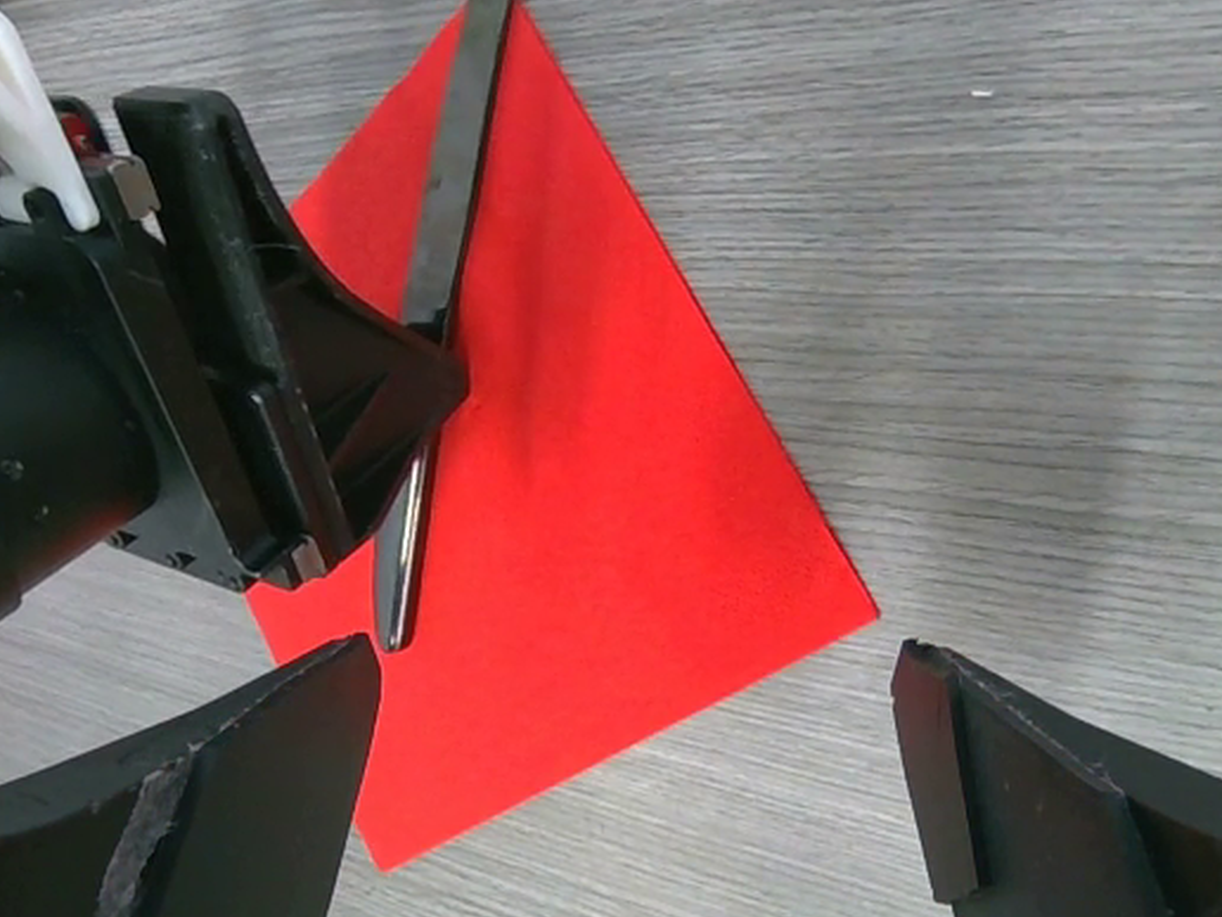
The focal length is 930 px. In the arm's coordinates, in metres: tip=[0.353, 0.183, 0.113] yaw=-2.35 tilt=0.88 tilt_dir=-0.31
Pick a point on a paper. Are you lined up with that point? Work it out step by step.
Paper: at (635, 558)
Going straight down, the gripper lands at: (825, 590)
Gap right in the picture: about -0.054 m
Gap up in the picture: about 0.005 m
Picture right, in the arm's axes = (cos(yaw), sin(yaw)) = (cos(-2.35), sin(-2.35)) = (-0.703, -0.711)
Picture up, in the arm's axes = (-sin(yaw), cos(yaw)) = (0.711, -0.703)
Move = gap right * picture right + gap up * picture up = -0.054 * (-0.703, -0.711) + 0.005 * (0.711, -0.703) = (0.042, 0.035) m
Target = tip + move = (0.353, 0.183) + (0.042, 0.035) = (0.395, 0.218) m
Length of the move = sqrt(0.042^2 + 0.035^2) = 0.055 m
Lined up (within 0.02 m)? 0.055 >= 0.02, so no
